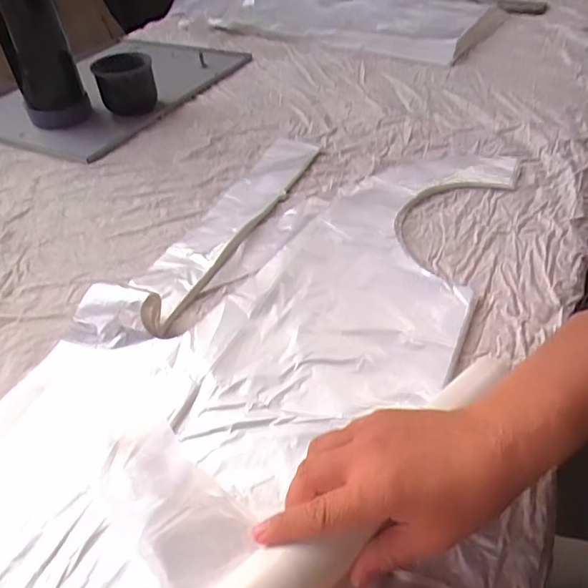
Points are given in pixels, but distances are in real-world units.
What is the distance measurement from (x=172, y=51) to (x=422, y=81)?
19.40 inches

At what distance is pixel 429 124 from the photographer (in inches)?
27.76

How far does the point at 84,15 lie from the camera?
4.744 ft

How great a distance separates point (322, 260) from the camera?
502mm

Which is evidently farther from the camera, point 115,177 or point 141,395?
point 115,177

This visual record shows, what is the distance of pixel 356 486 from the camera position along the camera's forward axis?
26.7 cm

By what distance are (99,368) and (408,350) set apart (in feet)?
0.822

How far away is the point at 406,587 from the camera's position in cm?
29.3

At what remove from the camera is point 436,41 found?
3.050 ft

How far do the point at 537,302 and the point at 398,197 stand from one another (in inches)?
7.87

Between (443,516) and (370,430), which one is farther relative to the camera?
(370,430)

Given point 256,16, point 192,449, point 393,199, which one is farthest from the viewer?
point 256,16

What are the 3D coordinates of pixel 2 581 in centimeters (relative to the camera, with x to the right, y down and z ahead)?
(-17.0, 16.8, 30.0)

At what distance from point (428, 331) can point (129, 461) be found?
0.816 feet

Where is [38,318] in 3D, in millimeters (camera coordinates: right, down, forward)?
(-236, 23, 474)

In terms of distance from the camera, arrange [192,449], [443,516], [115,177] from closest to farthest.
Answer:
[443,516] → [192,449] → [115,177]

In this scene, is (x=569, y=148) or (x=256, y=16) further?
(x=256, y=16)

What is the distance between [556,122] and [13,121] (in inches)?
31.98

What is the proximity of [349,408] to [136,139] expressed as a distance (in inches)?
21.56

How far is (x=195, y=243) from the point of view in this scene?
0.536 metres

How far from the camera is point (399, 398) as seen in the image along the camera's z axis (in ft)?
1.233

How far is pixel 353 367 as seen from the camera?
404mm

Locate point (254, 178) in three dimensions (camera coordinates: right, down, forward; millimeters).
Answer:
(-49, -143, 638)
